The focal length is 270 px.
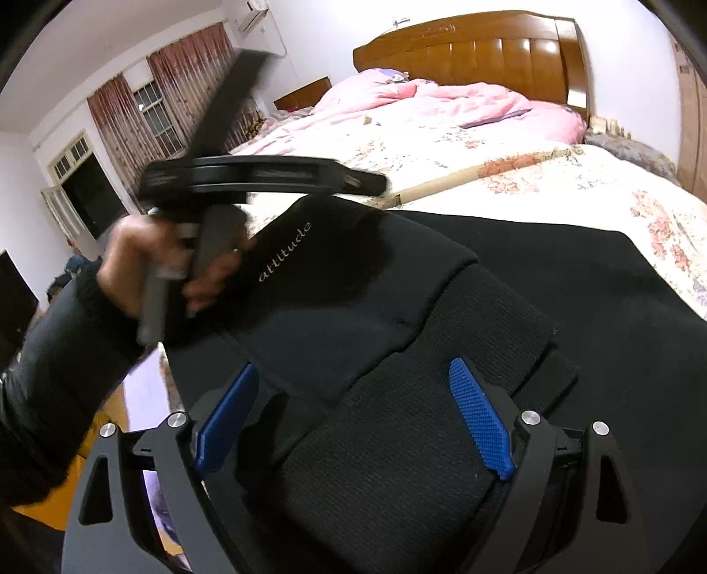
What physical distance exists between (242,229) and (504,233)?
183 millimetres

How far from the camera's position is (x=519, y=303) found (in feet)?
0.363

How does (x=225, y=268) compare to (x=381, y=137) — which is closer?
(x=225, y=268)

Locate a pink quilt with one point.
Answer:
[442, 101]

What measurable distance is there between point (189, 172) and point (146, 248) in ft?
0.196

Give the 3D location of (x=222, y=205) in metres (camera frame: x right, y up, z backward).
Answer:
(-0.087, 0.057, -0.157)

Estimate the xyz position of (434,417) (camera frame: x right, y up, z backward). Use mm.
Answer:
(31, -49, -95)

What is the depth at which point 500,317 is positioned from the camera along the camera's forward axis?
11.2 cm

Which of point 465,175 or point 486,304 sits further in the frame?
point 465,175

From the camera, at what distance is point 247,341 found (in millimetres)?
156

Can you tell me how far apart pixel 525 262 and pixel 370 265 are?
98 mm

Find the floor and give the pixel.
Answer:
(137,388)

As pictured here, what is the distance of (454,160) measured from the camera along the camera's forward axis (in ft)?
1.008

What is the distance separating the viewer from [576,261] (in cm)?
12.6

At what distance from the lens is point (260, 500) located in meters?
0.083

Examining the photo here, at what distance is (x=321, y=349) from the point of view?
0.448 feet

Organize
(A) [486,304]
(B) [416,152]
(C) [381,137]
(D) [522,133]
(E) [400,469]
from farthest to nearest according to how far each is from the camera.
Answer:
1. (D) [522,133]
2. (C) [381,137]
3. (B) [416,152]
4. (A) [486,304]
5. (E) [400,469]

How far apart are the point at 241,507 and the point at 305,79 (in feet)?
11.540

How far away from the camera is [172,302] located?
0.164m

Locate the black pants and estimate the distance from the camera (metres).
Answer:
(397,317), 0.134 metres
